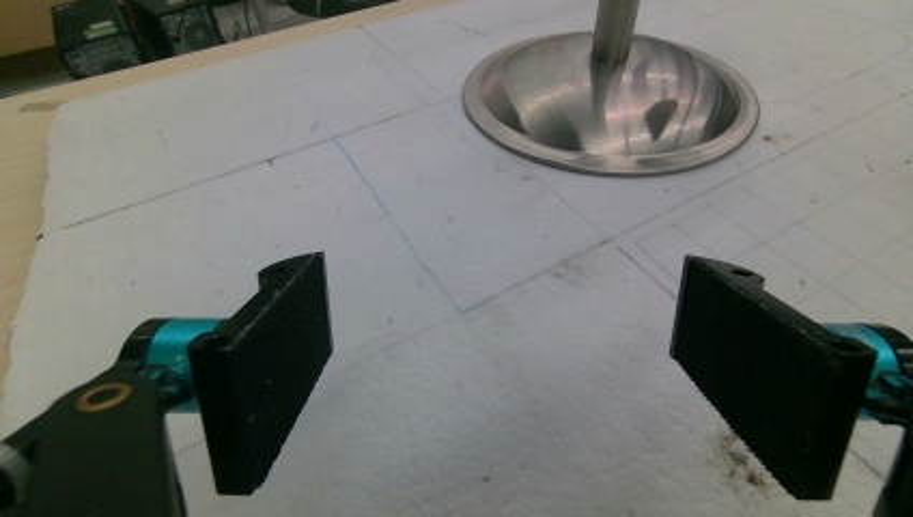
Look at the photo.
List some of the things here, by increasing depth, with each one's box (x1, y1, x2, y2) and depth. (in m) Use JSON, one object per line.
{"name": "metal bowl", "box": [463, 32, 760, 174], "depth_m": 0.233}
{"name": "black computer tower", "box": [52, 0, 159, 80], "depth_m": 1.161}
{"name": "black computer tower", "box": [129, 0, 224, 56], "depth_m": 1.342}

